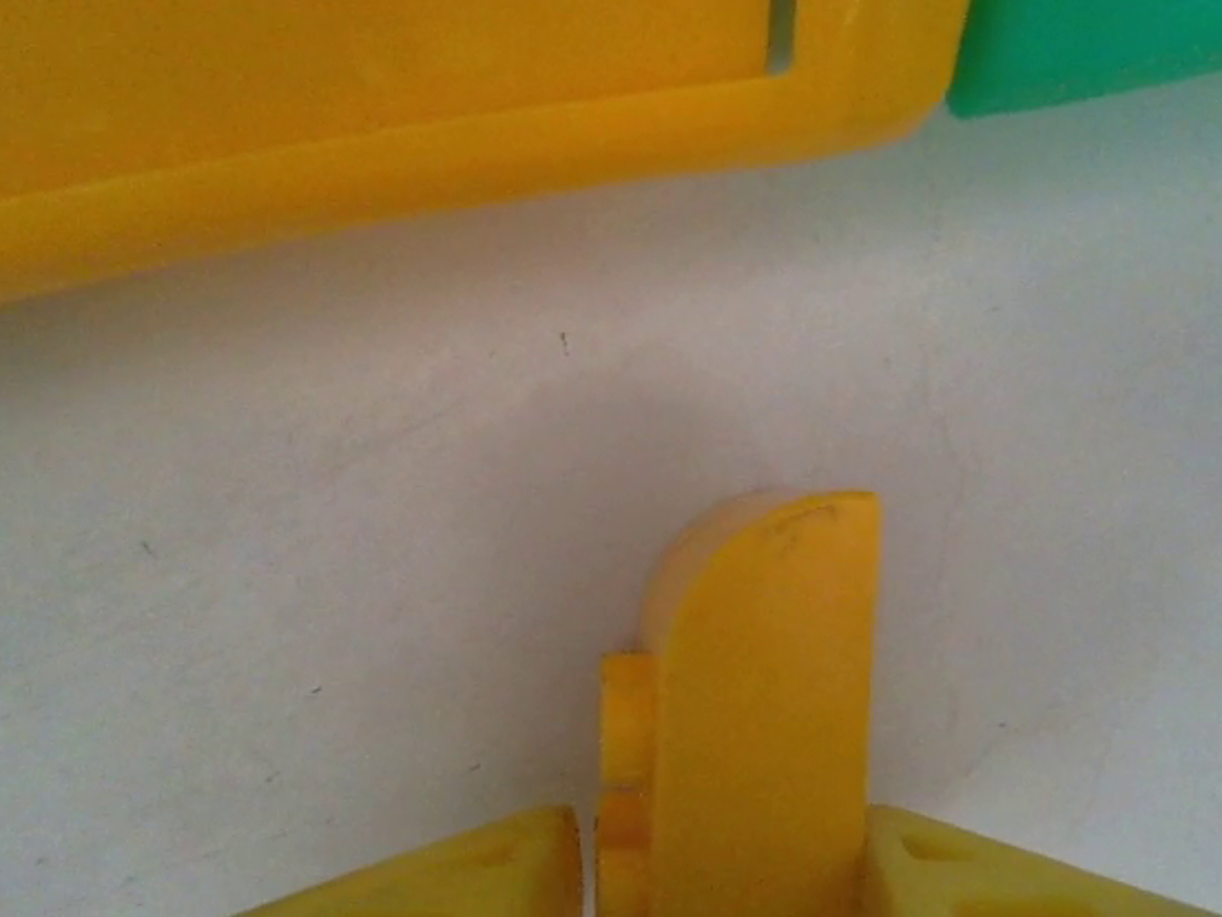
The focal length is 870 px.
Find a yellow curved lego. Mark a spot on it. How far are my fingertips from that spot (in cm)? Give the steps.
Where the fingertips would meet: pixel (708, 850), depth: about 9.4 cm
Yellow curved lego: pixel (729, 842), depth: about 7.6 cm
Ahead = object depth - fingertip depth = 7.6 - 9.4 = -1.8 cm
Right of the fingertips: about 0.2 cm
Down from the fingertips: about -0.7 cm
Straight-line distance = sqrt(ahead^2 + right^2 + down^2) = sqrt((-1.8)^2 + 0.2^2 + (-0.7)^2) = 1.9 cm
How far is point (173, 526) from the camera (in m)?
0.098
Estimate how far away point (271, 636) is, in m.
0.100
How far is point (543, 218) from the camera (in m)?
0.102
